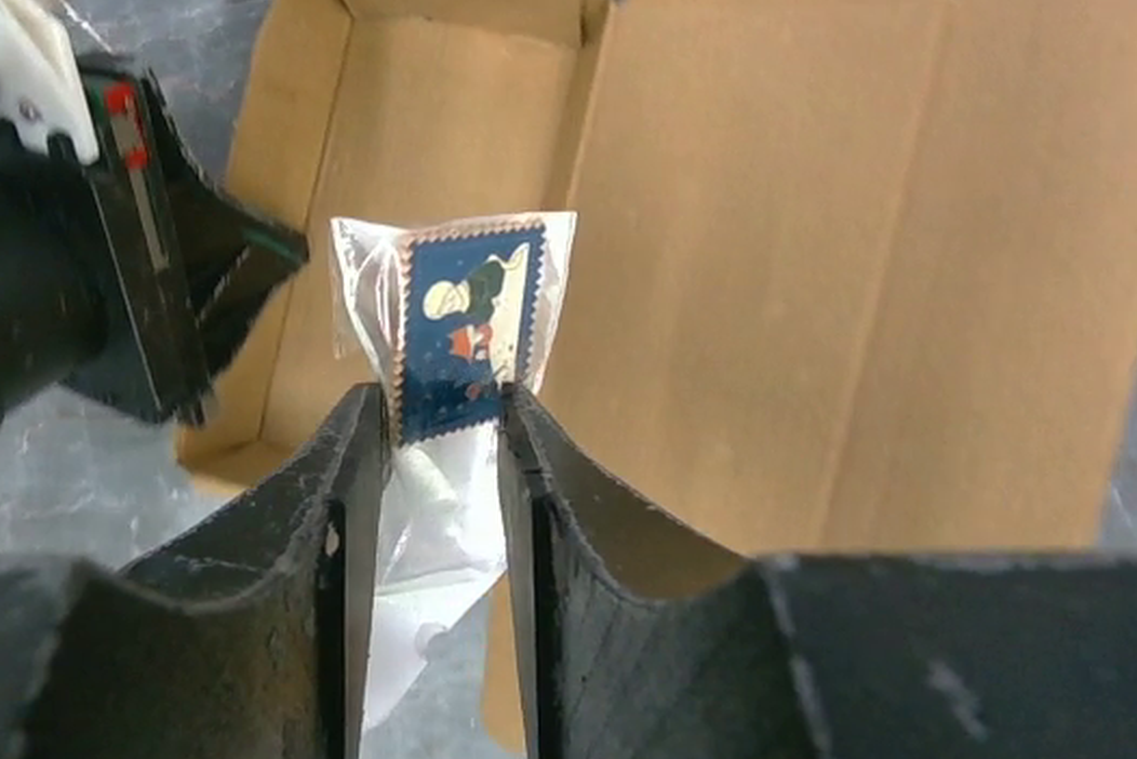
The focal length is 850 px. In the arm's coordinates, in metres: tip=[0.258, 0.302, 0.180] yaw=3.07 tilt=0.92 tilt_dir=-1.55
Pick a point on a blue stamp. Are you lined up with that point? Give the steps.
Blue stamp: pixel (470, 282)
Going straight down, the gripper lands at: (437, 407)
Gap right in the picture ≈ 0.007 m
Gap up in the picture ≈ 0.022 m
Picture right, in the arm's axes = (cos(yaw), sin(yaw)) = (cos(3.07), sin(3.07)) = (-0.997, 0.072)
Picture up, in the arm's axes = (-sin(yaw), cos(yaw)) = (-0.072, -0.997)
Move = gap right × picture right + gap up × picture up = 0.007 × (-0.997, 0.072) + 0.022 × (-0.072, -0.997) = (-0.009, -0.021) m
Target = tip + move = (0.258, 0.302) + (-0.009, -0.021) = (0.249, 0.281) m
Distance to move = √((-0.009)² + (-0.021)²) = 0.023 m
Lined up (within 0.02 m)? 0.023 ≥ 0.02, so no
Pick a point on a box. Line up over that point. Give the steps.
Box: pixel (854, 184)
Going straight down, the gripper lands at: (437, 407)
Gap right in the picture ≈ 0.131 m
Gap up in the picture ≈ 0.065 m
Picture right, in the arm's axes = (cos(yaw), sin(yaw)) = (cos(3.07), sin(3.07)) = (-0.997, 0.072)
Picture up, in the arm's axes = (-sin(yaw), cos(yaw)) = (-0.072, -0.997)
Move = gap right × picture right + gap up × picture up = 0.131 × (-0.997, 0.072) + 0.065 × (-0.072, -0.997) = (-0.135, -0.055) m
Target = tip + move = (0.258, 0.302) + (-0.135, -0.055) = (0.123, 0.247) m
Distance to move = √((-0.135)² + (-0.055)²) = 0.146 m
Lined up already (within 0.02 m)? 0.146 ≥ 0.02, so no
